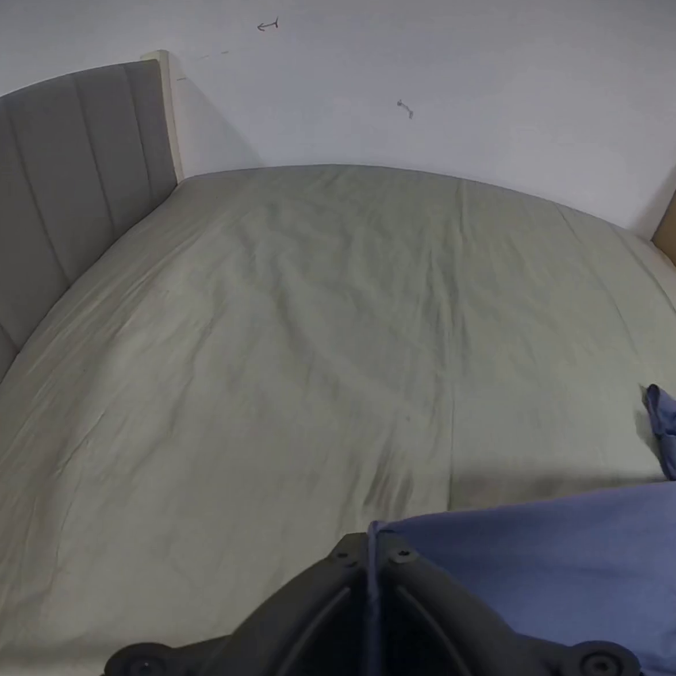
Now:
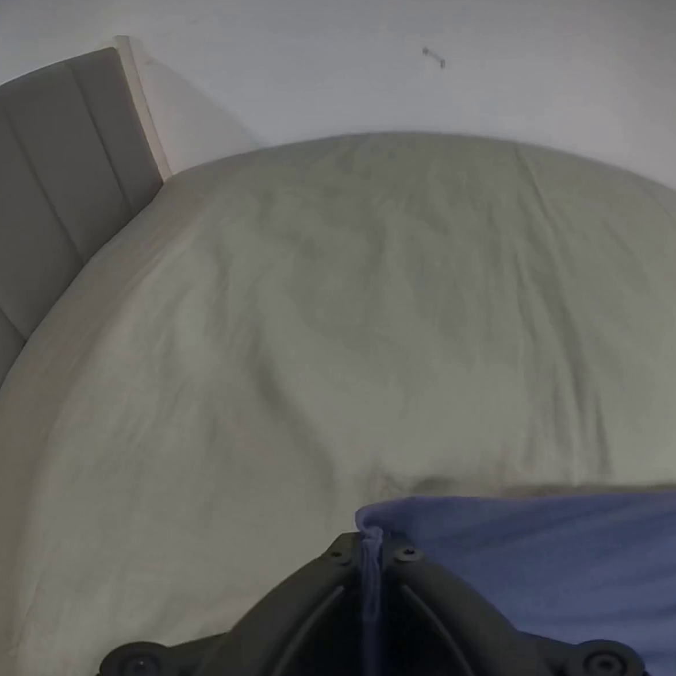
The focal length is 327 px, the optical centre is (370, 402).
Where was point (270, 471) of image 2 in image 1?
[288, 339]
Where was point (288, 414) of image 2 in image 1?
[298, 317]
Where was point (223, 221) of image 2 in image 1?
[243, 220]
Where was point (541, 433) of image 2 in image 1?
[432, 331]
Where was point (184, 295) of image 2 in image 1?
[223, 261]
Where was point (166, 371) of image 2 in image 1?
[218, 298]
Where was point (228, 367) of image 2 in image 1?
[261, 297]
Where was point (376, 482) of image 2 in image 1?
[344, 344]
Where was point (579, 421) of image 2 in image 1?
[455, 329]
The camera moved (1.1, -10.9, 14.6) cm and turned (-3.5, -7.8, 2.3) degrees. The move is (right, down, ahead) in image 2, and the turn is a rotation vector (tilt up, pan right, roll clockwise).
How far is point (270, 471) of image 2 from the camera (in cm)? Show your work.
Match in image 1: (288, 339)
Lens distortion: small
Corrected for the turn = (288, 339) rotated by (3.5, 7.8, -2.3) degrees = (330, 322)
Parallax in y = 322 - 471 = -149 px
Pixels from centre = 322 - 402 = -80 px
Depth = (focal length * move down - pixels from centre * move ahead) / parallax = (327 * (-10.9) - (-80) * 14.6) / (-149) = (-3564.3 - (-1168)) / (-149) = -2396.3 / (-149) = 16.1 cm
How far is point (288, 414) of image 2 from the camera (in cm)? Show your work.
Match in image 1: (298, 317)
Lens distortion: small
Corrected for the turn = (298, 317) rotated by (3.5, 7.8, -2.3) degrees = (339, 299)
Parallax in y = 299 - 414 = -115 px
Pixels from centre = 299 - 402 = -103 px
Depth = (focal length * move down - pixels from centre * move ahead) / parallax = (327 * (-10.9) - (-103) * 14.6) / (-115) = (-3564.3 - (-1503.8)) / (-115) = -2060.5 / (-115) = 17.9 cm
